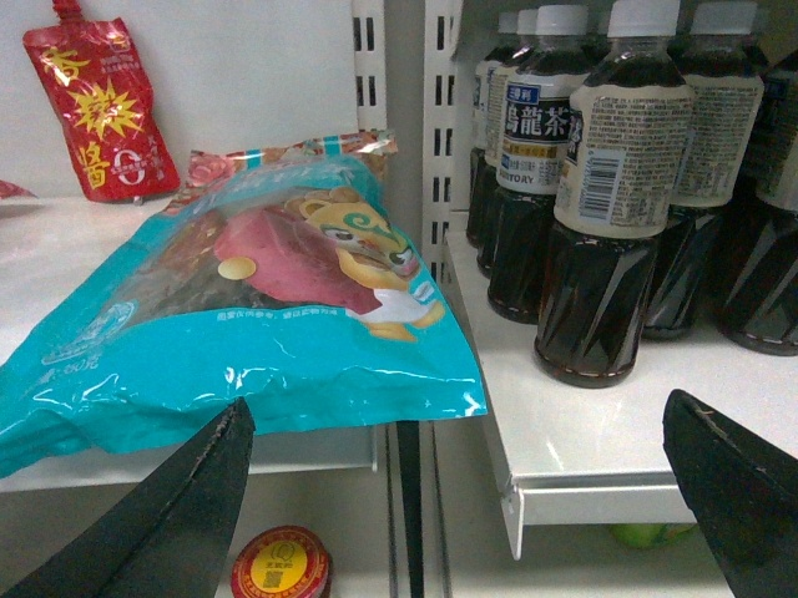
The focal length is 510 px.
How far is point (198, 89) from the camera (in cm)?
47.3
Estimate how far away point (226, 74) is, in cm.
46.9
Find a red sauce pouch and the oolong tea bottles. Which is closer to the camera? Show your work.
Red sauce pouch: pixel (101, 112), depth ≈ 45.8 cm
Oolong tea bottles: pixel (611, 201), depth ≈ 25.8 cm
Depths: 25.8 < 45.8
Answer: oolong tea bottles
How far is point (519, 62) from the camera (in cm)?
34.9
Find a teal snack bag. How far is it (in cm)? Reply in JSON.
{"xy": [238, 324], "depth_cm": 22.1}
